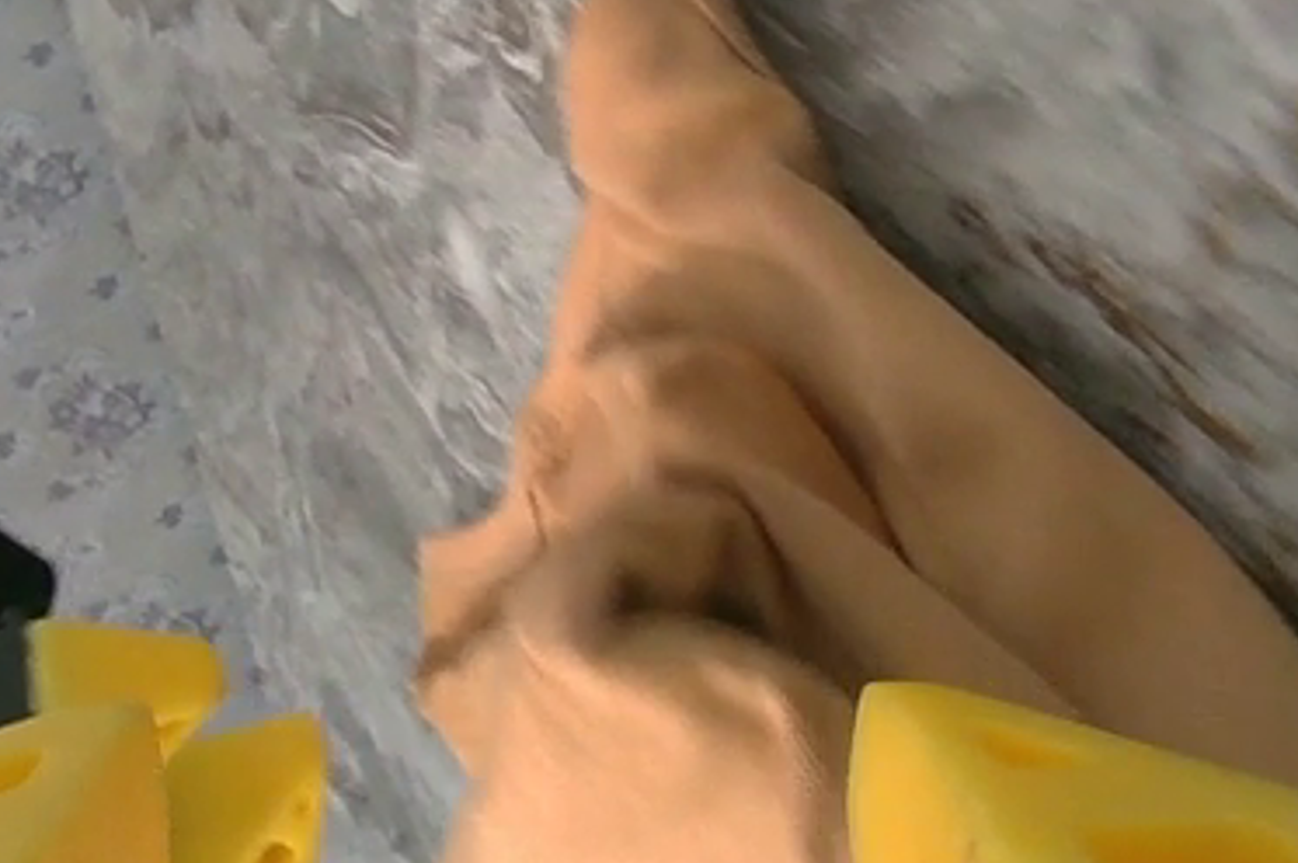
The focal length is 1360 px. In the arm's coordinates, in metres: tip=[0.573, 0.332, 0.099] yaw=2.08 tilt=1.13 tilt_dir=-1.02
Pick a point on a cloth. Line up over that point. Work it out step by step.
Cloth: at (767, 558)
Spot straight below the gripper: (1224, 468)
Error right in the picture ≈ -0.021 m
Error up in the picture ≈ -0.013 m
Picture right, in the arm's axes = (cos(yaw), sin(yaw)) = (cos(2.08), sin(2.08)) = (-0.487, 0.873)
Picture up, in the arm's axes = (-sin(yaw), cos(yaw)) = (-0.873, -0.487)
Move = error right × picture right + error up × picture up = -0.021 × (-0.487, 0.873) + (-0.013) × (-0.873, -0.487) = (0.022, -0.012) m
Goal = tip + move = (0.573, 0.332) + (0.022, -0.012) = (0.595, 0.320) m
Distance to move = √(0.022² + (-0.012)²) = 0.025 m
Lined up before moving (within 0.02 m)? 0.025 ≥ 0.02, so no
